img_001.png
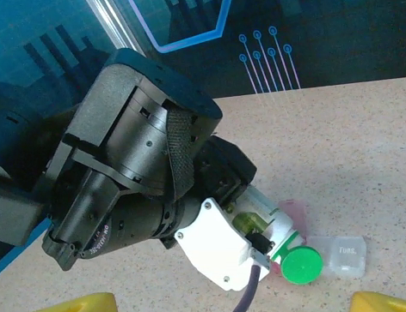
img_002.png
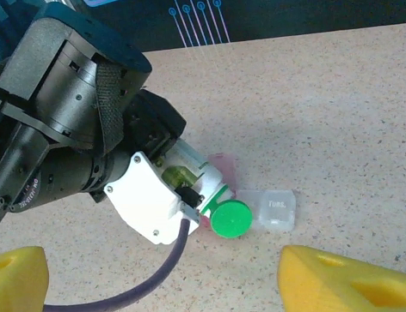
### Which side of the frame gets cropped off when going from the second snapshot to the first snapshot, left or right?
right

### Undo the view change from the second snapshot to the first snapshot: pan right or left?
right

